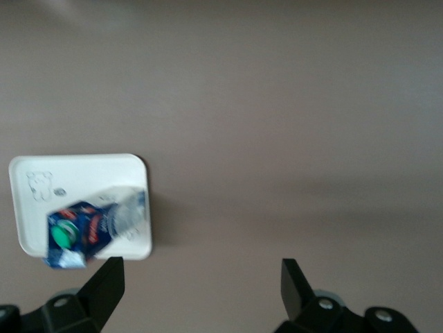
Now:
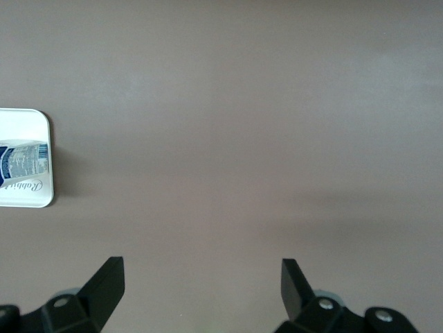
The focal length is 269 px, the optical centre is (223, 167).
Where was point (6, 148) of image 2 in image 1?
[114, 203]
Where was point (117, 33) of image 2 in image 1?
[218, 64]
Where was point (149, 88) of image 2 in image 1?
[256, 122]
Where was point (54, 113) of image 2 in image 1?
[150, 156]
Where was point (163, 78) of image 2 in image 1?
[272, 110]
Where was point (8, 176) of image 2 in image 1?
[115, 233]
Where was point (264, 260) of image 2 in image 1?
hidden
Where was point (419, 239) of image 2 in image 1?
out of view
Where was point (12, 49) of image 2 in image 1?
[108, 93]
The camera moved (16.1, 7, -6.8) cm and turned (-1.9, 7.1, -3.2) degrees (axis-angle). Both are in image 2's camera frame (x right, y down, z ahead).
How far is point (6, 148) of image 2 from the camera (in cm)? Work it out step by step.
In image 1: (114, 203)
Lens distortion: small
Corrected for the turn = (114, 203) rotated by (1.9, -7.1, 3.2) degrees = (72, 188)
Parallax in x = 72 - 6 = 66 px
Pixels from centre = 72 - 223 = -151 px
Depth = (focal length * move right - pixels from centre * move ahead) / parallax = (269 * 16.1 - (-151) * (-6.8)) / 66 = (4330.9 - 1026.8) / 66 = 3304.1 / 66 = 50.1 cm
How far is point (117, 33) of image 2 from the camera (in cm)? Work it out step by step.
In image 1: (218, 64)
Lens distortion: small
Corrected for the turn = (218, 64) rotated by (1.9, -7.1, 3.2) degrees = (190, 52)
Parallax in x = 190 - 117 = 73 px
Pixels from centre = 190 - 223 = -33 px
Depth = (focal length * move right - pixels from centre * move ahead) / parallax = (269 * 16.1 - (-33) * (-6.8)) / 73 = (4330.9 - 224.4) / 73 = 4106.5 / 73 = 56.3 cm
